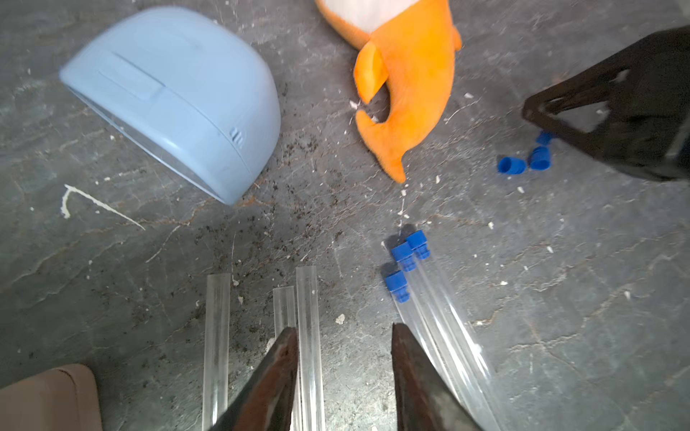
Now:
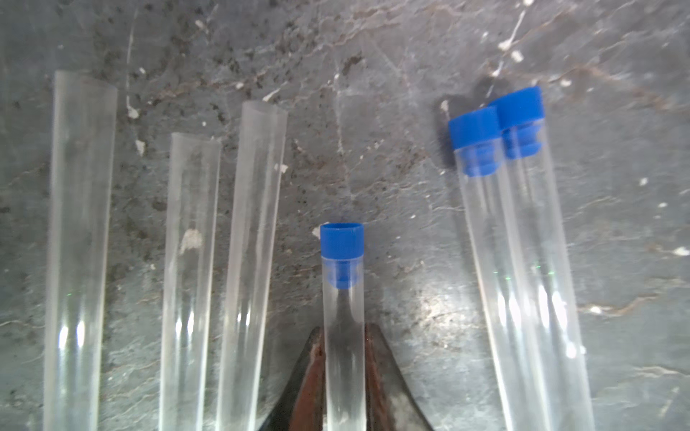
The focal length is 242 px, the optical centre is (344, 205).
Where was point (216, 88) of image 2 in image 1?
[277, 260]
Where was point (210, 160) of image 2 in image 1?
[278, 297]
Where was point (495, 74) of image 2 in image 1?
[400, 225]
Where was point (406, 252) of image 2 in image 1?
[383, 319]
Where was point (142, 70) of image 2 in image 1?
[239, 260]
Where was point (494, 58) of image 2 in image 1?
[397, 219]
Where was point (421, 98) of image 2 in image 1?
[371, 243]
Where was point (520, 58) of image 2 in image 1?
[408, 217]
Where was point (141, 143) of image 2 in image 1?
[241, 297]
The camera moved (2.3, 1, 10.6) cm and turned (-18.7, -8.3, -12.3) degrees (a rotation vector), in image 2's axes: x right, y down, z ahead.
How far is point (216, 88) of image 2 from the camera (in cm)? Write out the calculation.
Same point in image 1: (277, 260)
Lens distortion: small
Without the rotation = (277, 260) rotated by (18.7, 8.3, 12.3) degrees = (313, 169)
Disparity in x = 313 - 216 = 97 px
Pixels from centre = 313 - 344 = -31 px
Depth = (focal length * move right - pixels from centre * move ahead) / disparity = (242 * 2.3 - (-31) * 10.6) / 97 = (556.6 - (-328.6)) / 97 = 885.2 / 97 = 9.1 cm
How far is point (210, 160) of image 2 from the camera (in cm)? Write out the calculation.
Same point in image 1: (278, 297)
Lens distortion: small
Without the rotation = (278, 297) rotated by (18.7, 8.3, 12.3) degrees = (309, 202)
Disparity in x = 309 - 210 = 99 px
Pixels from centre = 309 - 344 = -35 px
Depth = (focal length * move right - pixels from centre * move ahead) / disparity = (242 * 2.3 - (-35) * 10.6) / 99 = (556.6 - (-371)) / 99 = 927.6 / 99 = 9.4 cm
